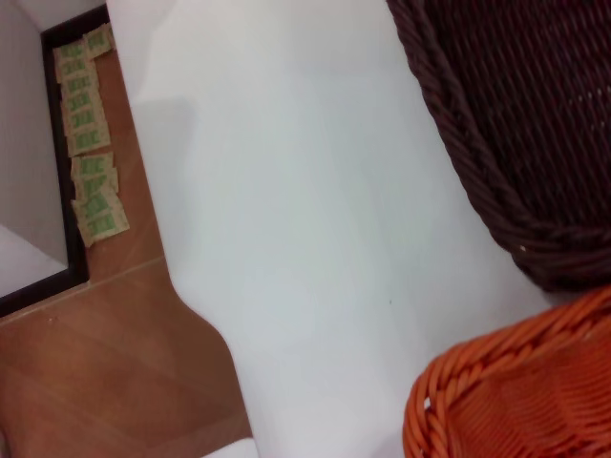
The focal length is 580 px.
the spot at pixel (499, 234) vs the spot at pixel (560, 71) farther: the spot at pixel (560, 71)
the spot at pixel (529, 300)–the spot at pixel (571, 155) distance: 9 centimetres
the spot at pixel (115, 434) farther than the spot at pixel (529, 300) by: 83 centimetres
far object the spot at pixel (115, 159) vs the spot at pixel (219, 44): the spot at pixel (115, 159)
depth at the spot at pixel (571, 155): 33 centimetres
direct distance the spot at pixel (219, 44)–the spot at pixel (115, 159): 105 centimetres
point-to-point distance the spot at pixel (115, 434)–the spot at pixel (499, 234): 109 centimetres
